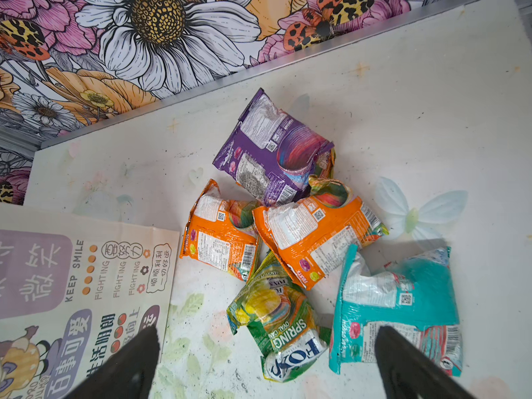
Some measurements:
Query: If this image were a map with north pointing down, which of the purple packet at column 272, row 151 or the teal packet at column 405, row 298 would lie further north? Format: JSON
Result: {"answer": "the teal packet"}
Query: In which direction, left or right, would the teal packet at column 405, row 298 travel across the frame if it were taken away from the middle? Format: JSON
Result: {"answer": "right"}
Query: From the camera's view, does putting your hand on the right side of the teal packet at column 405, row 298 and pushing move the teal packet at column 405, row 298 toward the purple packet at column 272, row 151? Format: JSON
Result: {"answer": "yes"}
